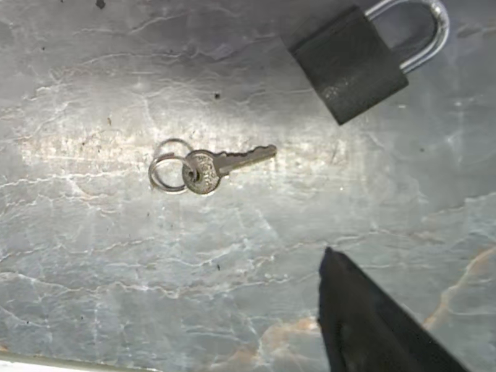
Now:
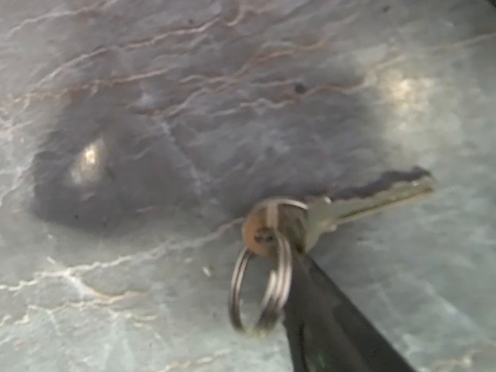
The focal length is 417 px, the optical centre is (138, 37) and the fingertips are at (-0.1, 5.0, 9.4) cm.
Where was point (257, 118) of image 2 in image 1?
[193, 108]
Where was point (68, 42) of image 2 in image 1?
[104, 45]
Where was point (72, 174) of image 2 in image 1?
[87, 118]
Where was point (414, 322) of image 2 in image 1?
[250, 232]
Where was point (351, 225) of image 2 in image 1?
[230, 173]
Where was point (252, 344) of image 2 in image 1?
[165, 235]
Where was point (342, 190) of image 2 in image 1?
[231, 152]
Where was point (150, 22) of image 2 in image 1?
[150, 46]
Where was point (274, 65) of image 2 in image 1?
[207, 82]
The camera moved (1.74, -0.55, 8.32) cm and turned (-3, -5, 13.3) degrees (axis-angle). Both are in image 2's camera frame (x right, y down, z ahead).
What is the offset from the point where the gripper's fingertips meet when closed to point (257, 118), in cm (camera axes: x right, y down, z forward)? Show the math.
Match in image 1: (193, 108)
Lens distortion: small, but non-square pixels can throw off triangulation
Estimated depth ≈ 8.9 cm
Right of the camera = (x - centre x) * depth / focal length = (257 - 138) * 8.9 / 417 = 2.5 cm
Down from the camera = (y - centre y) * depth / focal length = (118 - 37) * 8.9 / 417 = 1.7 cm
From the fingertips = (right, down, depth) - fingertips = (2.5, 1.7, 8.9) - (-0.1, 5.0, 9.4) = (2.6, -3.3, -0.5) cm
Between the fingers? no
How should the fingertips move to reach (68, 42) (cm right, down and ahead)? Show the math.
Match in image 1: (104, 45)
Lens distortion: small
Corrected for the turn = (104, 45) rotated by (3, 5, -13.3) degrees = (140, 27)
Disparity in x = 140 - 68 = 72 px
Pixels from centre = 140 - 138 = 2 px
Depth = (focal length * move right - pixels from centre * move ahead) / disparity = (417 * 1.74 - 2 * 8.32) / 72 = (725.58 - 16.64) / 72 = 708.94 / 72 = 9.8 cm
Right of the camera = (x - centre x) * depth / focal length = (68 - 138) * 9.8 / 417 = -1.6 cm
Down from the camera = (y - centre y) * depth / focal length = (42 - 37) * 9.8 / 417 = 0.1 cm
From the fingertips = (right, down, depth) - fingertips = (-1.6, 0.1, 9.8) - (-0.1, 5.0, 9.4) = (-1.5, -4.9, 0.4) cm
Between the fingers? no
